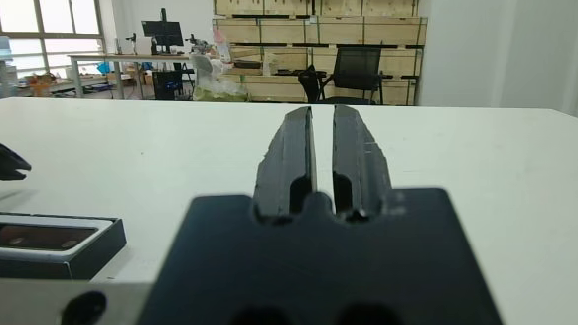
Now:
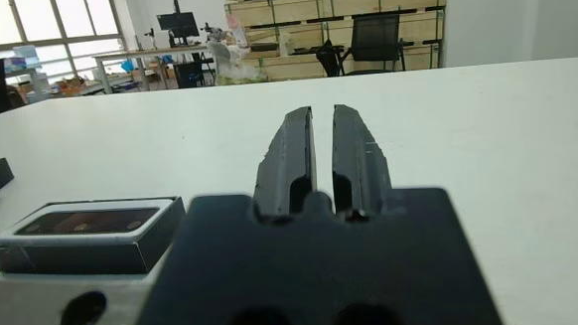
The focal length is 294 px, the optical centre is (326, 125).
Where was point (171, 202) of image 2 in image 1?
[111, 223]
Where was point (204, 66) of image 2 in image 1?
[184, 75]
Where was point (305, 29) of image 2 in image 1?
[290, 51]
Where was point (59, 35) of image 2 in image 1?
[36, 29]
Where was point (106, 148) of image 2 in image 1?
[60, 157]
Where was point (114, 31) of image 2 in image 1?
[95, 31]
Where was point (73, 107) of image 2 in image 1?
[36, 109]
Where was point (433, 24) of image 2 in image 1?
[412, 61]
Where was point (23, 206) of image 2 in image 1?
out of view
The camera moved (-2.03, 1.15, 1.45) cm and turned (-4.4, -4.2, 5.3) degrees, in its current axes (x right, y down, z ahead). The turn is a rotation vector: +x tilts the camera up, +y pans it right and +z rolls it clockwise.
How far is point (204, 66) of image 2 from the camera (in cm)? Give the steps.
Same point in image 1: (184, 75)
Lens distortion: small
Without the rotation = (184, 75) rotated by (4.4, 4.2, -5.3) degrees = (203, 66)
Shift in x = 203 - 204 = -1 px, too small to triangulate
Depth by eye ≈ 395.0 cm
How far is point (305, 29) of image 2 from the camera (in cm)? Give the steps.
Same point in image 1: (290, 51)
Lens distortion: small
Without the rotation = (290, 51) rotated by (4.4, 4.2, -5.3) degrees = (303, 30)
Shift in x = 303 - 305 = -2 px, too small to triangulate
Depth by eye ≈ 293.9 cm
